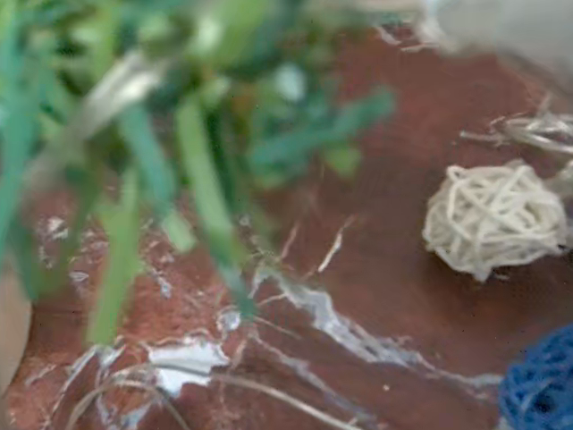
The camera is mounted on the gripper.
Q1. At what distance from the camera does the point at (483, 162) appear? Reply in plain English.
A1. Looks like 20.4 centimetres.

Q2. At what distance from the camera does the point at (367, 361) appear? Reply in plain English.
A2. Looks like 16.8 centimetres.

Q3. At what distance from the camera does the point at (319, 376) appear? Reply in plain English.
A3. Looks like 16.6 centimetres.

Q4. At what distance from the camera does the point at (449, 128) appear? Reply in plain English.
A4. Looks like 21.3 centimetres.

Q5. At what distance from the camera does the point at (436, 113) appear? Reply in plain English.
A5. Looks like 21.7 centimetres.

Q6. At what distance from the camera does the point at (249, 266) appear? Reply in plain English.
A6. Looks like 18.7 centimetres.

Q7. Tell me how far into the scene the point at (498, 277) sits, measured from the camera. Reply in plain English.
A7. 18.0 centimetres.

